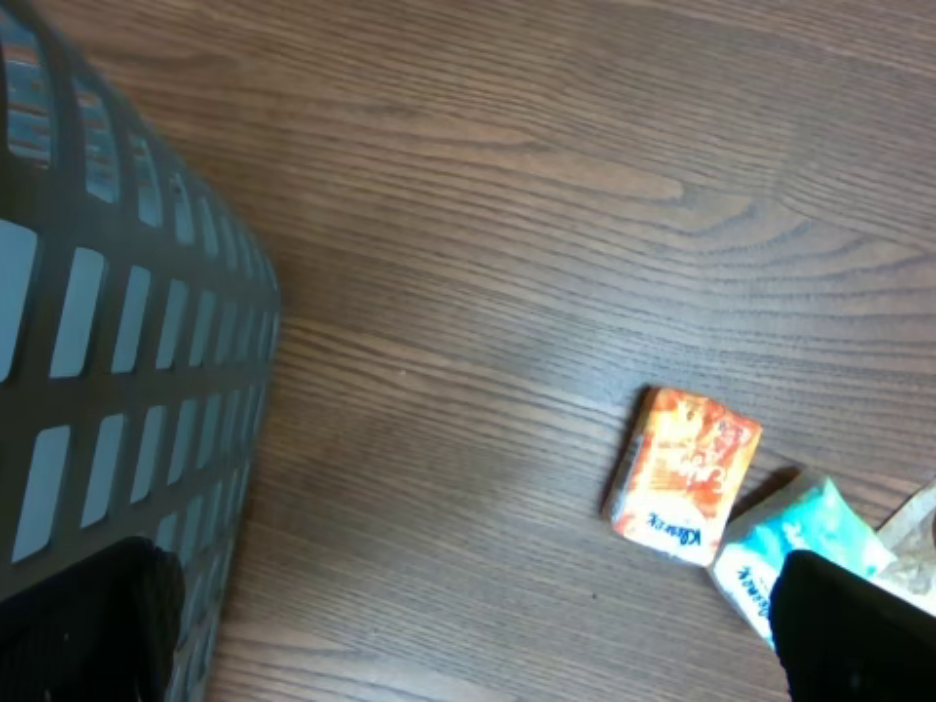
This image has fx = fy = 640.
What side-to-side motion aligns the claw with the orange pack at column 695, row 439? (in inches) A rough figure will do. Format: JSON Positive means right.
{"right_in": 4}

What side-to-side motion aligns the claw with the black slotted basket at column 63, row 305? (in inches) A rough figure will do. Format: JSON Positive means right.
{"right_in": -3}

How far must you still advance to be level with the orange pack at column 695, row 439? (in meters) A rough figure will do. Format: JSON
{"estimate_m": 0.19}

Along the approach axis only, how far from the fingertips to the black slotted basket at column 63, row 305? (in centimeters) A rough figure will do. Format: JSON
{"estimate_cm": 4}

